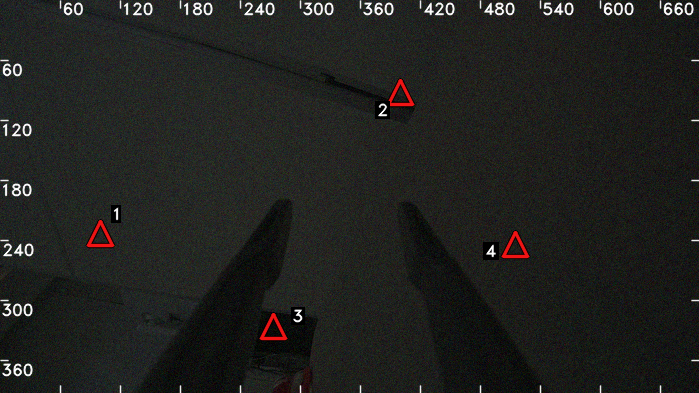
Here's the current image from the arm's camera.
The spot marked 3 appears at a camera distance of 225.5 cm.
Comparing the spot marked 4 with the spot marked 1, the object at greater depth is the spot marked 1.
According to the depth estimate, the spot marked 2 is 66.1 cm from the camera.
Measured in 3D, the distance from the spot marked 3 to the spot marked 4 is 247.4 cm.
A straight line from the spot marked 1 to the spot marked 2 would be 112.8 cm long.
